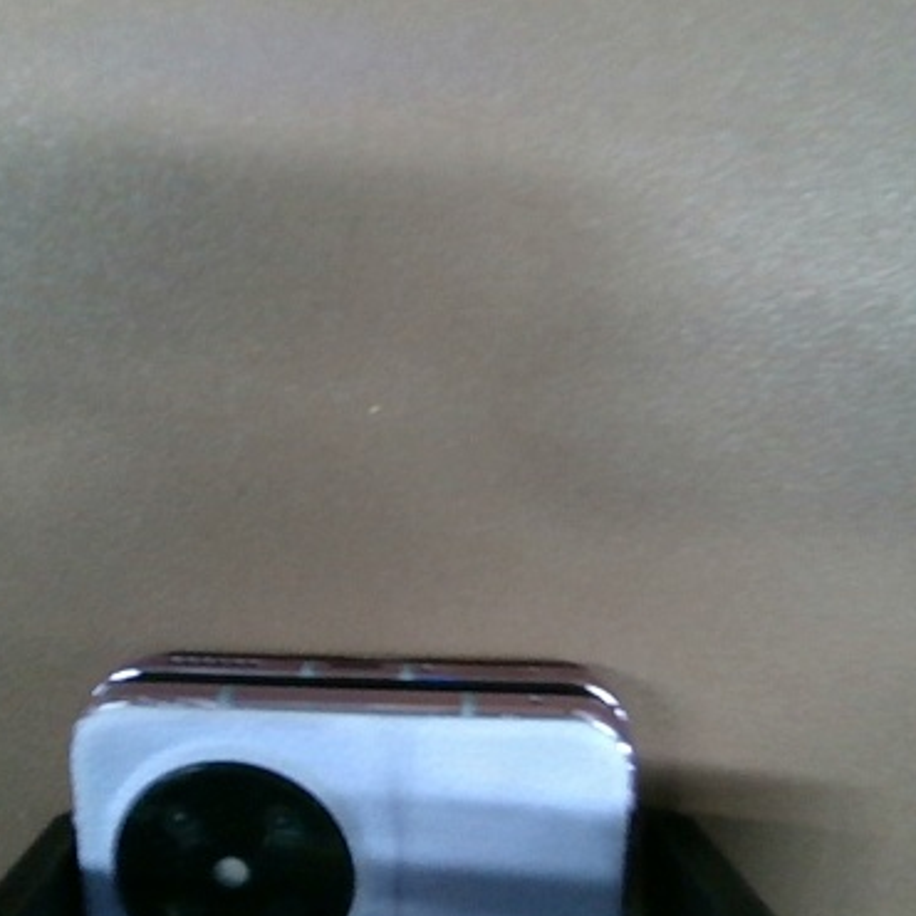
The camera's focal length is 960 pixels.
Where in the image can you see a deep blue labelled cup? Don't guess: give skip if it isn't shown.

skip

Hey, is the lilac-white phone at (394, 870) within 0.6 inches of your fingertips right now? Don't guess: give skip if it isn't shown.

no

